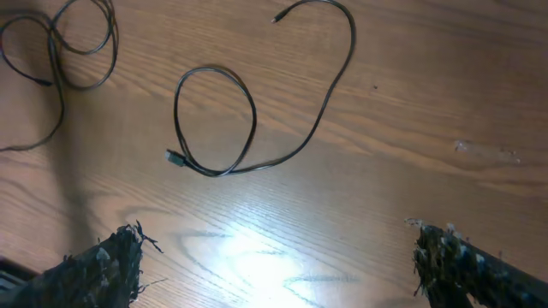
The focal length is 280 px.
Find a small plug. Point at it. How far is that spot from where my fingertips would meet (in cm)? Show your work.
Where the fingertips would meet: at (270, 254), depth: about 9.5 cm
Small plug: at (175, 158), depth: about 46.2 cm
Ahead = object depth - fingertip depth = 46.2 - 9.5 = 36.7 cm
Right of the fingertips: about -15.8 cm
Down from the fingertips: about -2.4 cm
Straight-line distance = sqrt(ahead^2 + right^2 + down^2) = sqrt(36.7^2 + (-15.8)^2 + (-2.4)^2) = 40.0 cm
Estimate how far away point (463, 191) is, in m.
0.376
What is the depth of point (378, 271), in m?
0.398
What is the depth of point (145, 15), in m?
0.481
